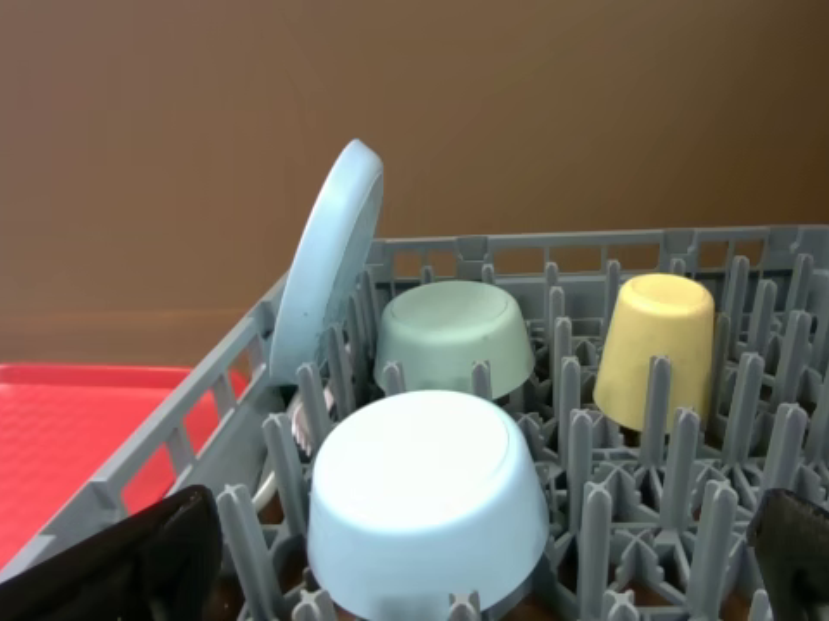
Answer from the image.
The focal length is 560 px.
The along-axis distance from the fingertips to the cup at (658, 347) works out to 22.5 centimeters.
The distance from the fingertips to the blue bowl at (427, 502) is 14.4 centimeters.
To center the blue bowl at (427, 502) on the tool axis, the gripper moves 2.6 centimeters left and 9.6 centimeters down.
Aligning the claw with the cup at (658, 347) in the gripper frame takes 10.0 centimeters right and 8.9 centimeters down.
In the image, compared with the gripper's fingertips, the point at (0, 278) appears higher.
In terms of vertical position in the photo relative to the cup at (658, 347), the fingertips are further down.
